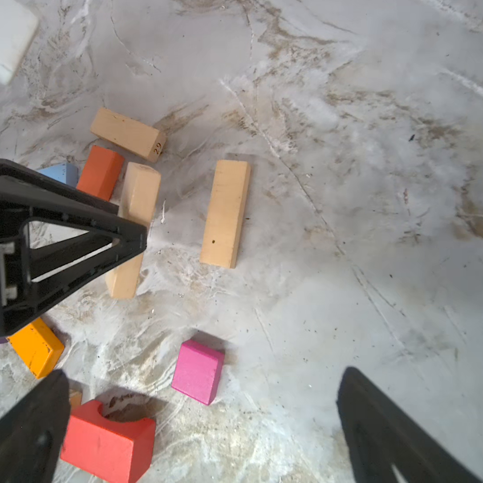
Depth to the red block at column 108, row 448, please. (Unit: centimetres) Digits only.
20.4

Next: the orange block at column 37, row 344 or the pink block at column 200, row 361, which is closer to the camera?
pink block

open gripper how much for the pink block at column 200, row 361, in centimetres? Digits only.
3.1

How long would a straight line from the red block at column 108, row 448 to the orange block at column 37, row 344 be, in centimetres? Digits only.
10.8

